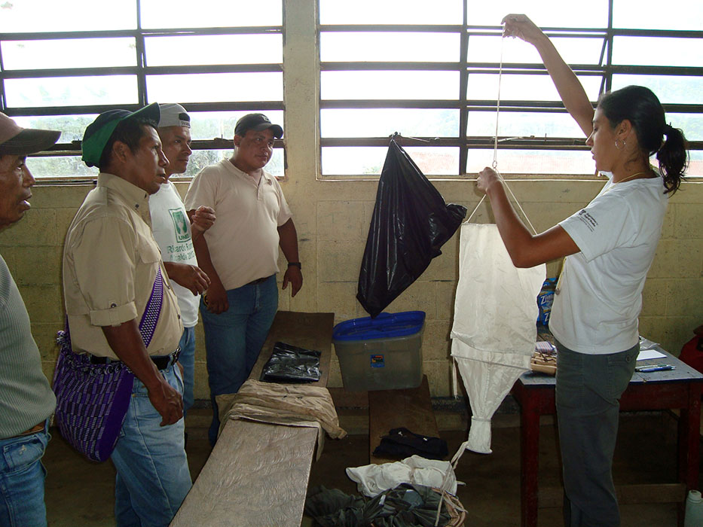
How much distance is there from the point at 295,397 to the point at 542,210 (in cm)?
199

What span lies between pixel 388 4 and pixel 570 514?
2.90 m

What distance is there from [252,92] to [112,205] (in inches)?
74.2

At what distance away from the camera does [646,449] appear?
3.14 metres

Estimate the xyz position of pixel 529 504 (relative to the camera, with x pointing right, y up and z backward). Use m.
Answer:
(0.80, -1.09, -2.30)

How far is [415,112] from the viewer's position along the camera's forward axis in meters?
3.25

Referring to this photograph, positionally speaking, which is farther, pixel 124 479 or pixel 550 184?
pixel 550 184

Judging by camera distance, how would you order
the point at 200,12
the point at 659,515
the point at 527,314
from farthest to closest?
1. the point at 200,12
2. the point at 659,515
3. the point at 527,314

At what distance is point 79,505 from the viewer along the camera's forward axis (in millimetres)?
2715

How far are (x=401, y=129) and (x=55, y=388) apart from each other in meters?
2.42

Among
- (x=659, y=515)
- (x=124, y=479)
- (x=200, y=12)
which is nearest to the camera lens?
(x=124, y=479)

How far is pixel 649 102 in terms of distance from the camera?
165 cm

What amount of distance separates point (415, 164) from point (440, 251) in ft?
1.74

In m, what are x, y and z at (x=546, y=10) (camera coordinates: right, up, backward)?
(1.22, 1.58, -3.19)

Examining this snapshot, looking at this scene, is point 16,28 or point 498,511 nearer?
point 498,511

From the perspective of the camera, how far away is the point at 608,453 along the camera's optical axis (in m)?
1.82

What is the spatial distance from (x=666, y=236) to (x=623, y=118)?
6.38ft

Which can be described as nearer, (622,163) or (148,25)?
(622,163)

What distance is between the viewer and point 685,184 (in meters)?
3.21

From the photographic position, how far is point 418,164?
10.8 ft

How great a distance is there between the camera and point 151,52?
320 centimetres

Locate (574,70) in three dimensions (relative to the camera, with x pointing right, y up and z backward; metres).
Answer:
(1.42, 1.23, -3.24)

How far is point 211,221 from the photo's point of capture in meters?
2.47
